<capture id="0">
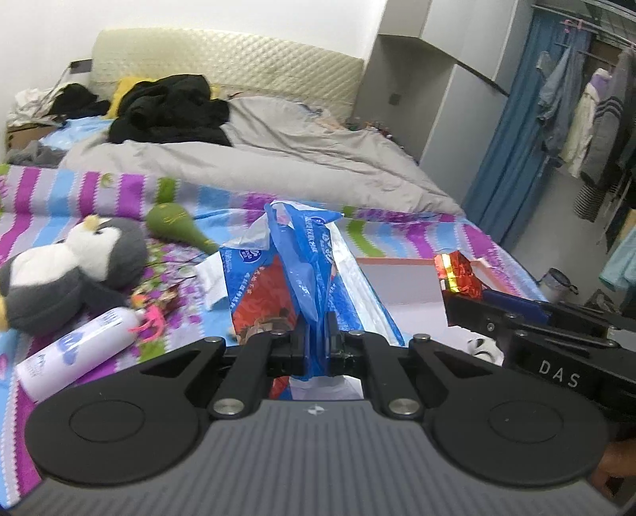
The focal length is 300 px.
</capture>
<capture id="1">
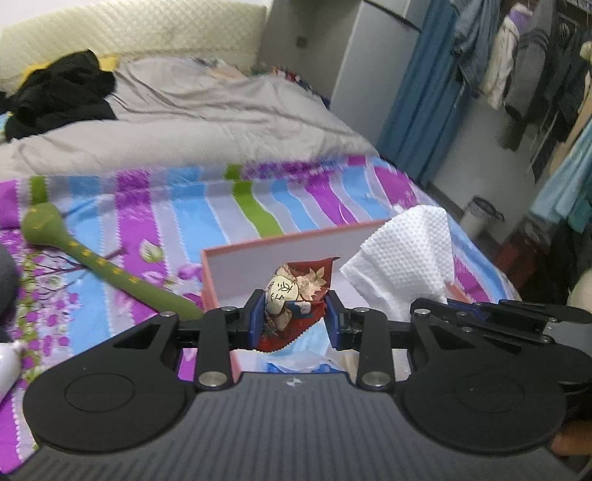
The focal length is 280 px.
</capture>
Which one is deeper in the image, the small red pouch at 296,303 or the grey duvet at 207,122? the grey duvet
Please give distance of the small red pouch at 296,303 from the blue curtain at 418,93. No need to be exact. 245 centimeters
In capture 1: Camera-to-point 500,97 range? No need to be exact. 108 centimeters
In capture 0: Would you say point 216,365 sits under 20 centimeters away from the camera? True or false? true
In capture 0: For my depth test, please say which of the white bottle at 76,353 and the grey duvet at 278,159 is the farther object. the grey duvet
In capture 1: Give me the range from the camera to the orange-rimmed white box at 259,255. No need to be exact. 39 centimeters
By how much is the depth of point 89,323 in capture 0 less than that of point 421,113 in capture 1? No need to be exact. 168 centimeters
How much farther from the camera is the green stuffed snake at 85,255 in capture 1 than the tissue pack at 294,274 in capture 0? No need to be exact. 22 centimeters
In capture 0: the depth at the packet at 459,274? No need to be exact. 19 centimeters
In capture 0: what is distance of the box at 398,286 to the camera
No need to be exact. 56 centimeters
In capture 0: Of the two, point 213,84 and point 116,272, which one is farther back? point 213,84
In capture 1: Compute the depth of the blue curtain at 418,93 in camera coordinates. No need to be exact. 198 centimeters
